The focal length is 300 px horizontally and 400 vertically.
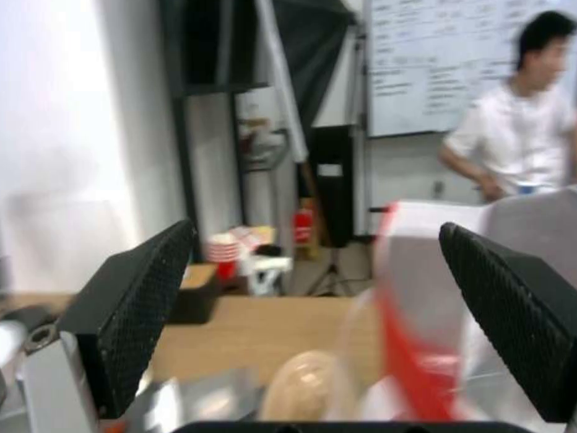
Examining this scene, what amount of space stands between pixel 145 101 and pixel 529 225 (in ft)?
2.817

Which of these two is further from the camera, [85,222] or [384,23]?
[384,23]

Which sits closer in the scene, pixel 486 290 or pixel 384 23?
pixel 486 290

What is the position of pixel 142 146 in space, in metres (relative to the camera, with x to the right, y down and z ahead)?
(-0.397, -0.142, 0.815)

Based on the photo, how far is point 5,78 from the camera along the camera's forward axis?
0.742 metres

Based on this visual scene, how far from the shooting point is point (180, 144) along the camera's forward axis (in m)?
0.823

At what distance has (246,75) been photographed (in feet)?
3.670

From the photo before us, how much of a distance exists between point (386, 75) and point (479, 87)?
0.691m

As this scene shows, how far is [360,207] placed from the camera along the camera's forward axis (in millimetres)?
2806

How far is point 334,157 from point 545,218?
8.069ft

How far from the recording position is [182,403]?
0.435 meters

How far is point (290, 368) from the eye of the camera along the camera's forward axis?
1.614 feet

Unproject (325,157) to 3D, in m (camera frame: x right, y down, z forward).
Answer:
(0.334, -0.400, 2.749)

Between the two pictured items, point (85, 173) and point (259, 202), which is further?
point (259, 202)

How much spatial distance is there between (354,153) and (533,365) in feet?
8.918

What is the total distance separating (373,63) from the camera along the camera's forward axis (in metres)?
2.322

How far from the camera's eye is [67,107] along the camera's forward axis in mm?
733
